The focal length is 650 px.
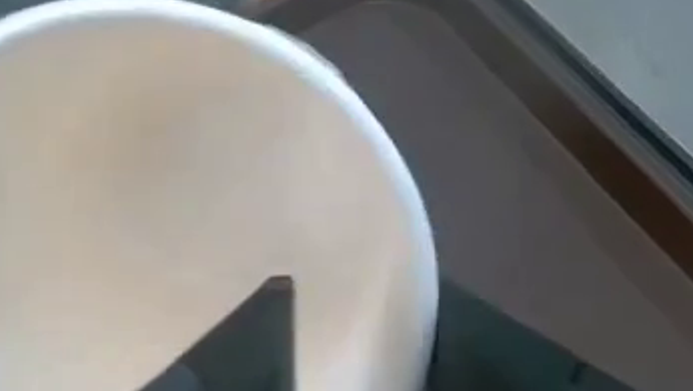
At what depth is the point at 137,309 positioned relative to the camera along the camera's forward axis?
122mm

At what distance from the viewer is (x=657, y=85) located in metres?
1.537

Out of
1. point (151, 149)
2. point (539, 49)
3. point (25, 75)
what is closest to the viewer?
point (25, 75)

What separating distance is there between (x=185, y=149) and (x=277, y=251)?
25mm

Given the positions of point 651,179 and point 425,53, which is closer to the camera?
point 651,179

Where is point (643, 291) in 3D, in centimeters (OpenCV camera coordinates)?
(14.9, 4.9, 33.9)

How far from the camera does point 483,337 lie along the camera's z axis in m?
0.083

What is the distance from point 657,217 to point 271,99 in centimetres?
30.1

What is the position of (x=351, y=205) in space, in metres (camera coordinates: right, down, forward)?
(0.001, 0.002, 0.104)

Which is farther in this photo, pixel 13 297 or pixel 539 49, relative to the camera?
pixel 539 49

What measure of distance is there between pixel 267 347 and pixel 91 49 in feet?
0.161

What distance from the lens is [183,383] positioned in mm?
67

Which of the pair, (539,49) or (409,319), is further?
(539,49)

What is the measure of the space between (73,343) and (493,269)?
261 mm

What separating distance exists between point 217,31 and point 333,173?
0.029m

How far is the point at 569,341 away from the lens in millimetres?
327

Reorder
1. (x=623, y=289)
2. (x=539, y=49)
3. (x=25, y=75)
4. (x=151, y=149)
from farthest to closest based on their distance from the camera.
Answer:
(x=539, y=49), (x=623, y=289), (x=151, y=149), (x=25, y=75)

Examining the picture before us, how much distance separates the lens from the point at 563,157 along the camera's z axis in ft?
1.214

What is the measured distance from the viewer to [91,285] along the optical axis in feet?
0.384

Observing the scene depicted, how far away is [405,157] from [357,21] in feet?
0.330

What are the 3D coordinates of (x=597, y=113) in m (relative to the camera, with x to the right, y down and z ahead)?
(0.132, -0.043, 0.357)

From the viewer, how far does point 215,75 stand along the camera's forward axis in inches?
3.80

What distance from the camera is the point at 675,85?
153.9 cm
